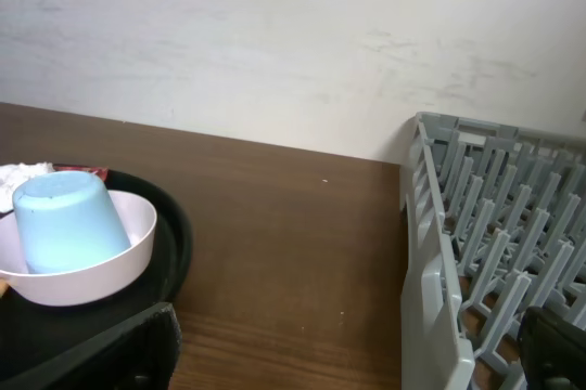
Scanning sideways across the image, starting from which edge, right or left, would the white bowl at 76,287 turn up later?
(a) left (b) right
b

For a person standing where the camera is and facing the same way, which hand, right or left, is nearer to the blue cup?
(a) right (b) left
b

